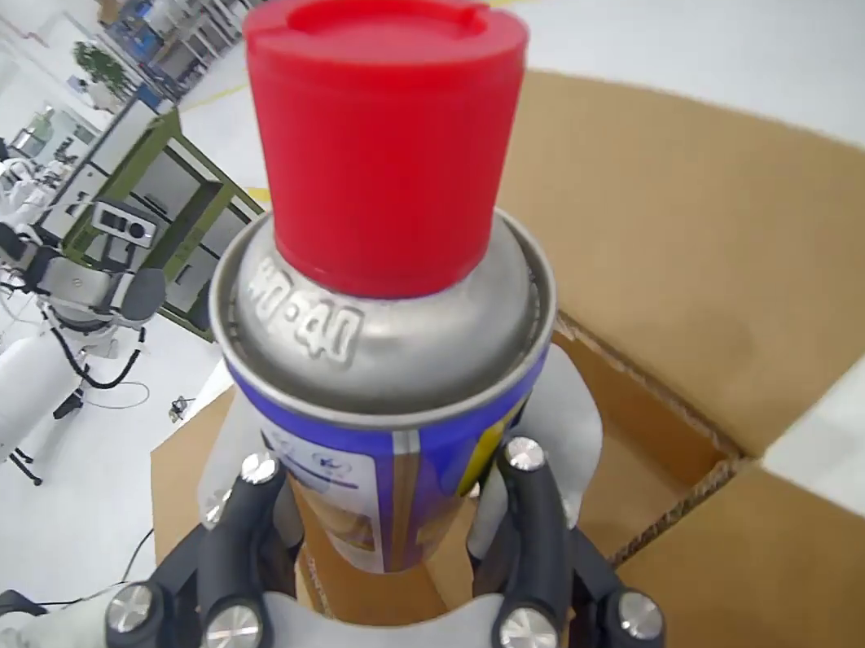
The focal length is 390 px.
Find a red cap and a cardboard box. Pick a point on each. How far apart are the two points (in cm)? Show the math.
Red cap: pixel (384, 97), depth ≈ 4.0 cm
Cardboard box: pixel (731, 258), depth ≈ 15.6 cm
Gap in the image plane ≈ 14.7 cm
Depth gap = 15.6 - 4.0 = 11.6 cm
Distance = √(gap in the image plane² + depth gap²) = √(14.7² + 11.6²) = 18.7 cm
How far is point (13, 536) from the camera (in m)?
2.45
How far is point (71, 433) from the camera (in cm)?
268.9
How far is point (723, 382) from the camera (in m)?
0.16
